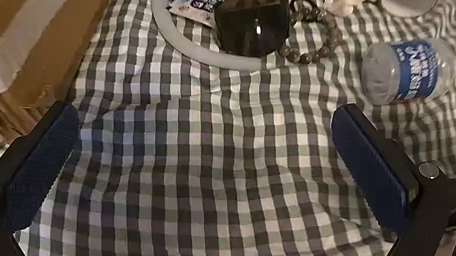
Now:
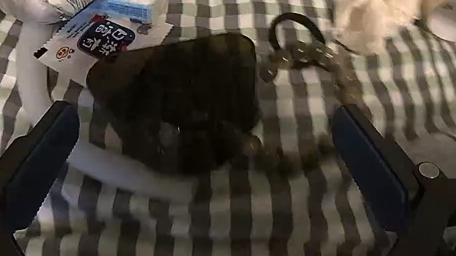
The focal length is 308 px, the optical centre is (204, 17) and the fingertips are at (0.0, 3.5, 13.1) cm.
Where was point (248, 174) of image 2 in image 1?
[285, 62]
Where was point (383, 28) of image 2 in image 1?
[350, 0]
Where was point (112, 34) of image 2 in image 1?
[209, 1]
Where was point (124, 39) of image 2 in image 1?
[216, 3]
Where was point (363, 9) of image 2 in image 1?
out of view
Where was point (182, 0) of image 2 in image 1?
out of view
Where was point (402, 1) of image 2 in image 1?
out of view
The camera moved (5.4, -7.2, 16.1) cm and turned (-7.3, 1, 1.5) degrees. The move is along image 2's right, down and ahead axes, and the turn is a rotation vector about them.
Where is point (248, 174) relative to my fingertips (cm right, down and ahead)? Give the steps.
Same point in image 1: (285, 62)
Lens distortion: too large to triangulate
Depth ≈ 13.7 cm
Right of the camera ≈ 2.2 cm
Down from the camera ≈ 7.8 cm
Offset = (right, down, depth) - fingertips = (2.2, 7.8, 13.7) - (0.0, 3.5, 13.1) = (2.2, 4.3, 0.6) cm
Between the fingers? no
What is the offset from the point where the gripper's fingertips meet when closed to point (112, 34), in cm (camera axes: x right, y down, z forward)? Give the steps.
Same point in image 1: (209, 1)
Lens distortion: small
Without the rotation = (209, 1) rotated by (7.3, -1, -1.5) degrees = (203, -39)
Disparity in x = 203 - 112 = 91 px
Pixels from centre = 203 - 204 = -1 px
Depth = (focal length · move right - pixels from centre · move ahead) / disparity = (308 · 5.4 - (-1) · 16.1) / 91 = (1663.2 - (-16.1)) / 91 = 1679.3 / 91 = 18.5 cm
Right of the camera ≈ -5.7 cm
Down from the camera ≈ 1.1 cm
Offset = (right, down, depth) - fingertips = (-5.7, 1.1, 18.5) - (0.0, 3.5, 13.1) = (-5.7, -2.4, 5.4) cm
Between the fingers? no
